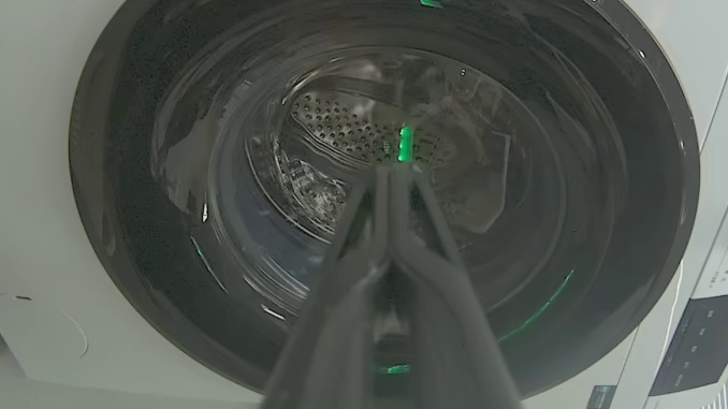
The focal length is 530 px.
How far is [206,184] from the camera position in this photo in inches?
17.39

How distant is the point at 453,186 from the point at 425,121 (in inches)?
2.85

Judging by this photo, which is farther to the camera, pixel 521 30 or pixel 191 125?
pixel 191 125

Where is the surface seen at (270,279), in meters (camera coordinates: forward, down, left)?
(0.522, 0.071, 0.089)

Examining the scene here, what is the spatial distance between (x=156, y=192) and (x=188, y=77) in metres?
0.110

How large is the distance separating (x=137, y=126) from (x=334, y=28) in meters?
0.165

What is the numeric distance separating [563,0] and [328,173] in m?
0.260

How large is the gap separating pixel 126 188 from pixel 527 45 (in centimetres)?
32.3

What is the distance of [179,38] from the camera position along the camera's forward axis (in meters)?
0.349

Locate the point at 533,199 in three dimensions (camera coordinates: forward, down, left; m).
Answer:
(0.438, -0.004, -0.144)

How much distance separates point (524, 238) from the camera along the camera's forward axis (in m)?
0.467

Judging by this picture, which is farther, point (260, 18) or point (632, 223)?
point (632, 223)

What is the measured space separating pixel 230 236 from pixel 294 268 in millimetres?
81

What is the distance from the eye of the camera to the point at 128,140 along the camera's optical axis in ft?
1.309

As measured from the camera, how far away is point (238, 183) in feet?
1.503

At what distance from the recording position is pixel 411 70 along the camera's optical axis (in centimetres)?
38.0

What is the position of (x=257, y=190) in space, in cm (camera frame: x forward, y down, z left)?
(47.4, -1.3, 9.4)

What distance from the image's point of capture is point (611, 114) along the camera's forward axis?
13.88 inches

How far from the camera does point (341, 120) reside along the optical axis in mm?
438

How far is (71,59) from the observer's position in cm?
40.5

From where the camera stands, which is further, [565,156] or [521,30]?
[565,156]
